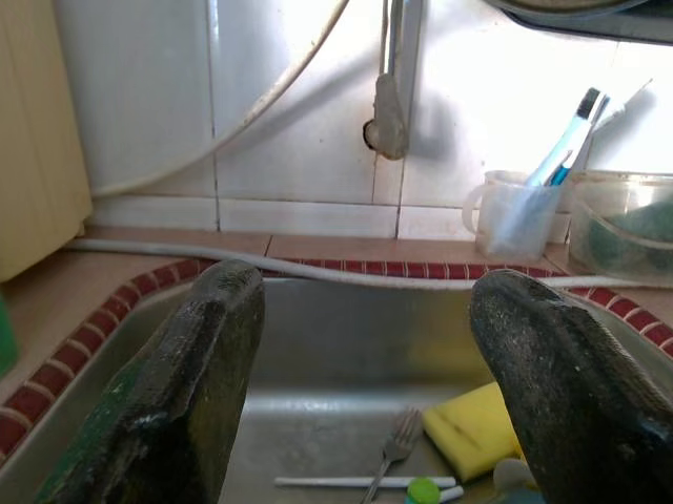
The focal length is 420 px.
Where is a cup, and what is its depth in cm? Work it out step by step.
Pixel: (517, 212)
Endpoints: (465, 203), (550, 228)
Span in pixels = sqrt((550 - 465)**2 + (228 - 203)**2) = 89 px
Physical span ~ 8.6 cm
Depth = focal length * physical span / span in pixels = 420 * 8.6 / 89 = 40.6 cm
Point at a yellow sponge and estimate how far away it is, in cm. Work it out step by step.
Pixel: (470, 429)
Endpoints: (457, 398), (487, 471)
Span in pixels = sqrt((487 - 457)**2 + (471 - 398)**2) = 79 px
Physical span ~ 7.1 cm
Depth = focal length * physical span / span in pixels = 420 * 7.1 / 79 = 37.7 cm
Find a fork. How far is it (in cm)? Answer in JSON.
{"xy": [401, 441], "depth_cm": 39.7}
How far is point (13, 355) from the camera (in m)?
0.233
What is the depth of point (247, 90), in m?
0.398
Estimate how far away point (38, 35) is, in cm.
31.8
